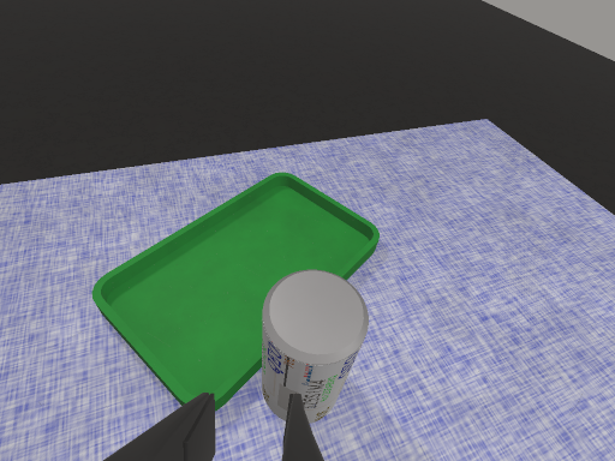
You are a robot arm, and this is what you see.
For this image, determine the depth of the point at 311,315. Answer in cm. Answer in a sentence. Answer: The point at 311,315 lies at roughly 21.6 cm from the camera.
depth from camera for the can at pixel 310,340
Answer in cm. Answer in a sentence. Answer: The can at pixel 310,340 lies at roughly 20.4 cm from the camera.
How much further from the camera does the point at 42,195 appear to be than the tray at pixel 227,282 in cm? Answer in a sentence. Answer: Compared with the tray at pixel 227,282, the point at 42,195 is farther from the lens by 6.4 cm.
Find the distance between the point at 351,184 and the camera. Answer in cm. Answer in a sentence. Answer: Looking through the camera, the point at 351,184 is about 50.3 cm away.
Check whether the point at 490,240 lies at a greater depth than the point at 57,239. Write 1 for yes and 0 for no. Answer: 1
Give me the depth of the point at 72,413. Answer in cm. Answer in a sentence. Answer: From where the picture was taken, the point at 72,413 is about 27.5 cm away.
